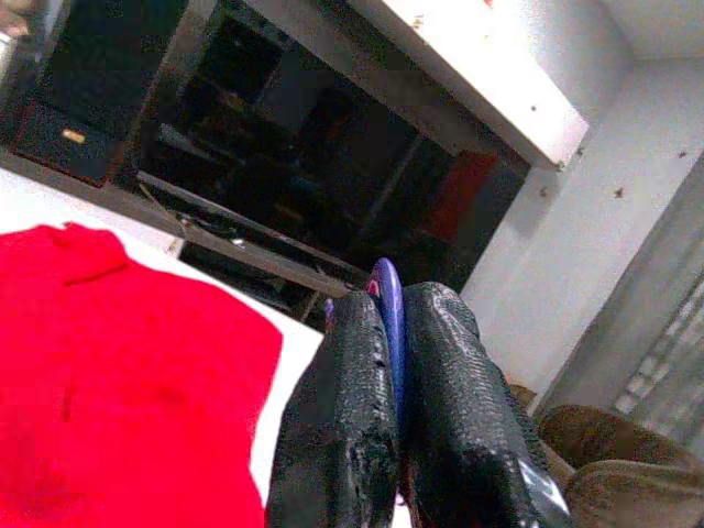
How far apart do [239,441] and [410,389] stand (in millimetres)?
248

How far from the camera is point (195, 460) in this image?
237mm

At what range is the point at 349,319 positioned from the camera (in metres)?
0.077

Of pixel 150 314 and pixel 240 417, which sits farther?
pixel 150 314

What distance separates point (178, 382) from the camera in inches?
12.12

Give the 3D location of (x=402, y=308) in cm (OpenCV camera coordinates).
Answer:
(0.9, 0.9, 8.2)

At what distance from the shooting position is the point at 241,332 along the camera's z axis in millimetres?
477

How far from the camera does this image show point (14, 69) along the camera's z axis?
122.6cm

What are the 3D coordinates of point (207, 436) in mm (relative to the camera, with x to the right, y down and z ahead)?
(-87, 105, 264)

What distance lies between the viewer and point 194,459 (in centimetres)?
23.7

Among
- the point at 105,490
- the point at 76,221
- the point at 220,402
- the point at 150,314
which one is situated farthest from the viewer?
the point at 76,221

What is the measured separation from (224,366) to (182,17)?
1200mm

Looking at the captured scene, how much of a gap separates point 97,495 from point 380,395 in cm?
18.2

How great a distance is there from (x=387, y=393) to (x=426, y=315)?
20 mm

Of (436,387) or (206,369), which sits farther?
(206,369)

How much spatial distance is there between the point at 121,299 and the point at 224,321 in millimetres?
103

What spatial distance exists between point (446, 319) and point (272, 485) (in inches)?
1.50

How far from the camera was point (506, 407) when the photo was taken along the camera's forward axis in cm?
6.1

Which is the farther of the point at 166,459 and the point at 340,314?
the point at 166,459

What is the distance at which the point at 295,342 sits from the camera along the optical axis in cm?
60.1

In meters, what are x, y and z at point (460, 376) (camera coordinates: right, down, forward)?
(0.016, 0.017, 0.065)

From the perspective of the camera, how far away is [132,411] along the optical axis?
0.835 feet

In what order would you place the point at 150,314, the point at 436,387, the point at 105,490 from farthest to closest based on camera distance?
the point at 150,314 → the point at 105,490 → the point at 436,387
